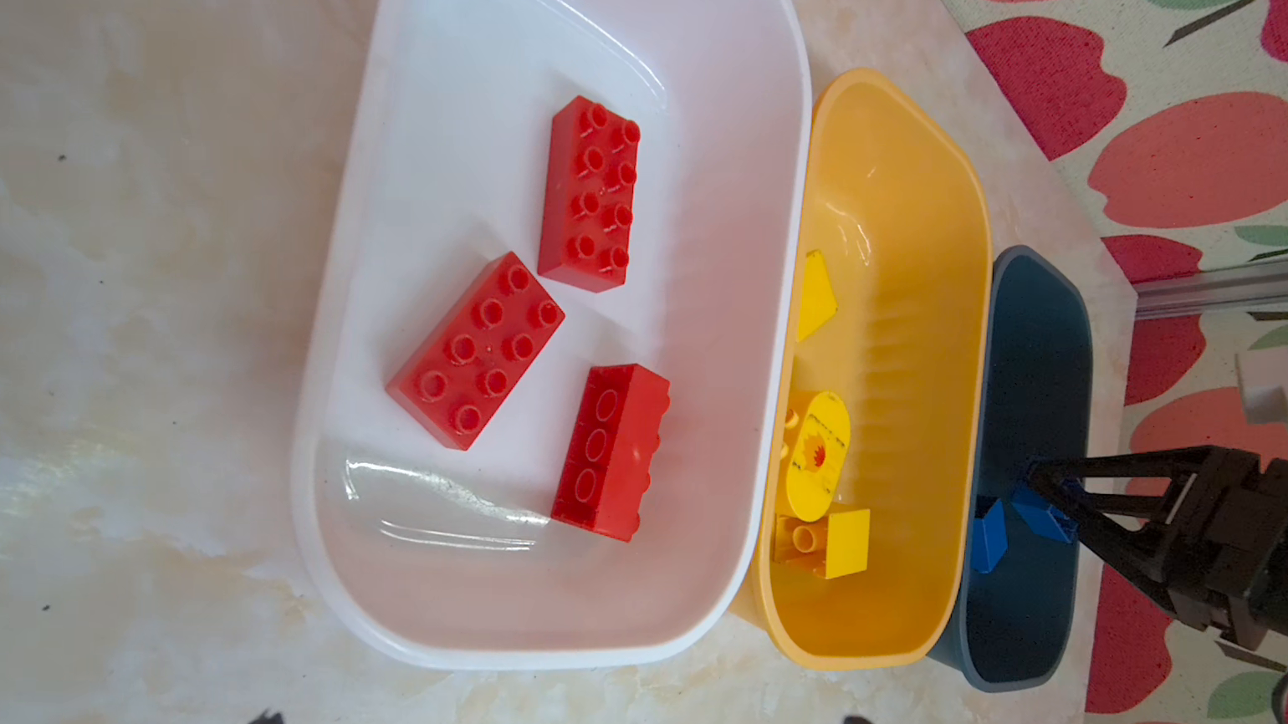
### Which is more close to camera, the long red studded plastic brick at (479, 352) or the blue lego at (1025, 498)?
long red studded plastic brick

### Would a ruler show the red lego at (624, 394) as wider than 50mm? Return a boolean.
false

### What's your best estimate of how long the red lego at (624, 394) is (millimetres)?
63

### Range to the red lego at (624, 394) (millimetres)?
223

### Need depth of the white tub from the camera. Measure in millimetres.
238

